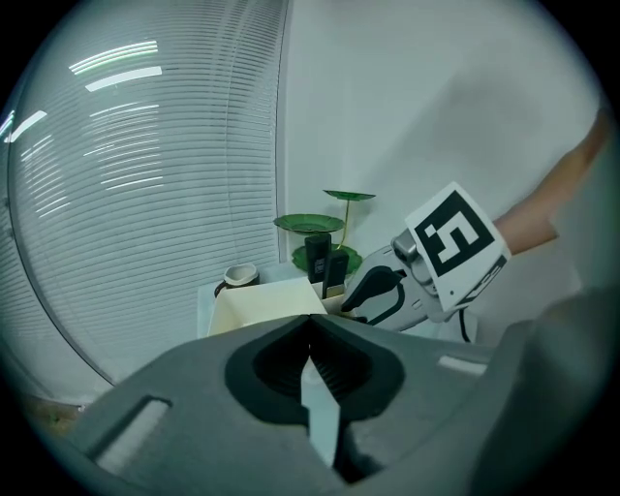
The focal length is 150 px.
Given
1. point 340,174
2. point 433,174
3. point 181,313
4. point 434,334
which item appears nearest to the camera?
point 434,334

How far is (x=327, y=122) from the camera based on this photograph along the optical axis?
0.467 m

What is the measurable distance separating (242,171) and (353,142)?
0.444 meters

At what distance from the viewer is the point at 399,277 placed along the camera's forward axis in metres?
0.153

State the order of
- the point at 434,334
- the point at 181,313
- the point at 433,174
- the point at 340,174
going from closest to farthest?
the point at 434,334, the point at 433,174, the point at 181,313, the point at 340,174

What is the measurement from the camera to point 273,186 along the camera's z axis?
47.4 centimetres

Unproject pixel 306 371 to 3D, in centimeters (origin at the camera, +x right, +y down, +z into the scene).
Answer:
(-0.5, 22.1, 21.1)

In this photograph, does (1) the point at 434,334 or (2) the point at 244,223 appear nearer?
(1) the point at 434,334

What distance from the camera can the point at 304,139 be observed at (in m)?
0.448

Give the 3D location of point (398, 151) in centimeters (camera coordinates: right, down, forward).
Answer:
(29.1, -31.1, 38.7)

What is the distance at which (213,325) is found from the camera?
0.603 ft

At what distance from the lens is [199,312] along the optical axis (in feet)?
1.029

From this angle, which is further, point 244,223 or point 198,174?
point 244,223

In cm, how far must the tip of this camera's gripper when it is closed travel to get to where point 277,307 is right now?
22.4

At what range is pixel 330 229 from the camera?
1.336 ft

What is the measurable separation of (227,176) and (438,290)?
0.520 m

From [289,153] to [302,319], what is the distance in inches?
19.77

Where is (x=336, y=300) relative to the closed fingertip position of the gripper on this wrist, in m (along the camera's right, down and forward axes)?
(0.047, 0.057, 0.174)

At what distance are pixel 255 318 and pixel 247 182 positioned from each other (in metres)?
0.396

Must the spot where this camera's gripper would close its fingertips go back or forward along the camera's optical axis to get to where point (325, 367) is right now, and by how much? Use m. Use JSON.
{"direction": "back", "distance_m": 0.025}

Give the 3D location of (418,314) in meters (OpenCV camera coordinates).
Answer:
(0.108, 0.068, 0.119)

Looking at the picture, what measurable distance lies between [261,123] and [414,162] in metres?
0.497

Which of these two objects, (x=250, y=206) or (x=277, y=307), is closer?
(x=277, y=307)

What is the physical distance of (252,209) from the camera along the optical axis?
46.6 centimetres

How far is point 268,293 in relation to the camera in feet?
0.937

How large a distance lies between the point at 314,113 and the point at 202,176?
0.439 metres

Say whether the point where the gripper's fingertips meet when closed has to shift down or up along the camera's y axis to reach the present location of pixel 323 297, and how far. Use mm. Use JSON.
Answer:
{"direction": "down", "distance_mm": 53}
